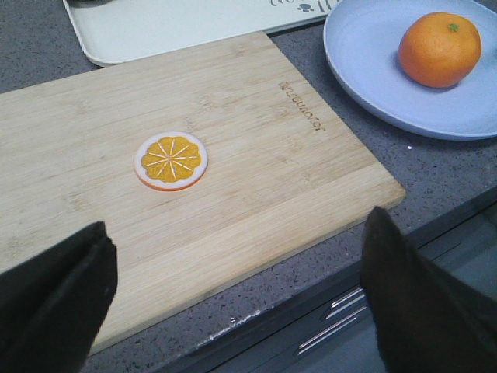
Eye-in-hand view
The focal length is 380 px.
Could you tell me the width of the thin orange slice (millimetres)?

57

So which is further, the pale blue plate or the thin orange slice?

pale blue plate

